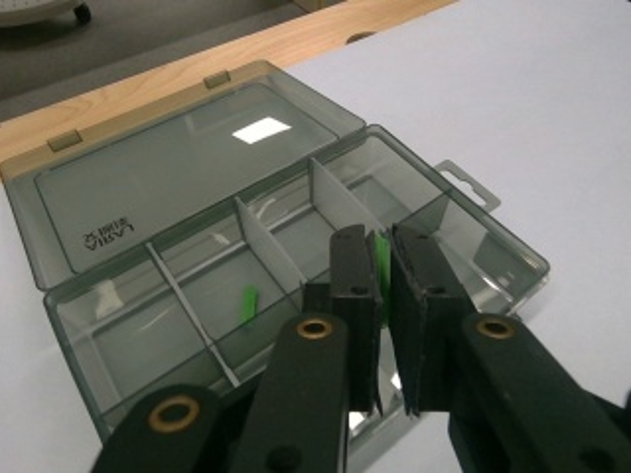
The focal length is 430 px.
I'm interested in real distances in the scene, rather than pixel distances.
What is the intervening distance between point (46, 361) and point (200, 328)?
0.315 ft

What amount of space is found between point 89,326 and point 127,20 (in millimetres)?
1719

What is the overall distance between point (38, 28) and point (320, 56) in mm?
1679

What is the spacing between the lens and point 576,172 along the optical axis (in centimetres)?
28.9

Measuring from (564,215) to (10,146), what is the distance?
40.6 cm

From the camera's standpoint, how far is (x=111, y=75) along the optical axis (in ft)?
4.628

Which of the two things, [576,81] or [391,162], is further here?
[576,81]

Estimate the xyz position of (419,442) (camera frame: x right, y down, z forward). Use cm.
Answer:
(4.7, 9.3, 19.1)

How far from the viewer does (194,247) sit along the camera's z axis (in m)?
0.235

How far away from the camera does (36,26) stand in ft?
5.198

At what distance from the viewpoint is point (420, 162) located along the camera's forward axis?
0.237 m

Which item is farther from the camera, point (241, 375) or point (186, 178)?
point (186, 178)

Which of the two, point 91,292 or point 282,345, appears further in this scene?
point 91,292

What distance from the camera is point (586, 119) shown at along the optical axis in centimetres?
32.1

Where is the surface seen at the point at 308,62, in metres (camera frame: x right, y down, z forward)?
(-0.006, -0.149, 0.366)

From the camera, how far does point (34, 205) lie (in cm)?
26.2

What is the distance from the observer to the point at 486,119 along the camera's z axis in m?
0.321

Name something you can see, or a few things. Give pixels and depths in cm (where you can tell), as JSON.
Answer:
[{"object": "box", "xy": [211, 188], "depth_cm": 27.3}, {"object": "small green stick", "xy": [381, 269]}]
